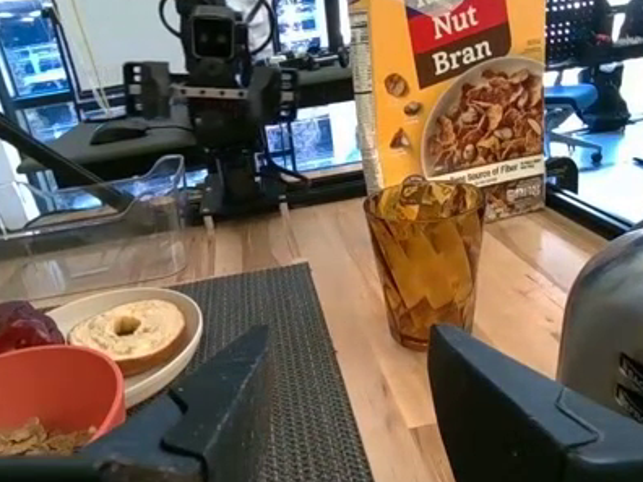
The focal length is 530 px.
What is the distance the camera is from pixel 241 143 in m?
0.734

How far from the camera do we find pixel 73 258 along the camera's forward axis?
1.922ft

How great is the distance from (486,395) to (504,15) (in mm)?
574

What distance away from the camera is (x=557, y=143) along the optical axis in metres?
4.155

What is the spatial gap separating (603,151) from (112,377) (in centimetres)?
433.8

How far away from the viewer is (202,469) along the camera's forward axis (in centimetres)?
5.8

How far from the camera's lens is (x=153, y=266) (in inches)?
24.61

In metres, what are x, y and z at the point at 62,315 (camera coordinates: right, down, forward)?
(-0.254, 0.073, 0.503)

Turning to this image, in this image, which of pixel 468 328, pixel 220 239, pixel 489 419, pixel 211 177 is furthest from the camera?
pixel 211 177

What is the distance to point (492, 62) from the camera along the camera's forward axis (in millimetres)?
578

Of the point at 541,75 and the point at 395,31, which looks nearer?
the point at 395,31

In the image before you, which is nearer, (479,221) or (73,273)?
(479,221)

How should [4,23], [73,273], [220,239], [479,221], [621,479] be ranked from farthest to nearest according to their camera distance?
[4,23]
[220,239]
[73,273]
[479,221]
[621,479]

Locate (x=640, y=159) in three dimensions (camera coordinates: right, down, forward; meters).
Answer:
(2.157, -0.548, 3.635)

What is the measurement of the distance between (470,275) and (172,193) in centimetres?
37.2

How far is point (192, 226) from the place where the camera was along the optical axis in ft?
2.478

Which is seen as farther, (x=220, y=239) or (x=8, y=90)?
(x=8, y=90)

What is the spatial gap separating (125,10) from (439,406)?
352.0 cm

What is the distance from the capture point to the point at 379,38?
526 mm

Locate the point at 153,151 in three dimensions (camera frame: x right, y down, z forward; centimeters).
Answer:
(-34.2, -18.1, 106.1)

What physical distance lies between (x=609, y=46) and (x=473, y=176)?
2.372 metres

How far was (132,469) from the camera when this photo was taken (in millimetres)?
41

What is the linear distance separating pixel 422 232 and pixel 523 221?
31.1cm
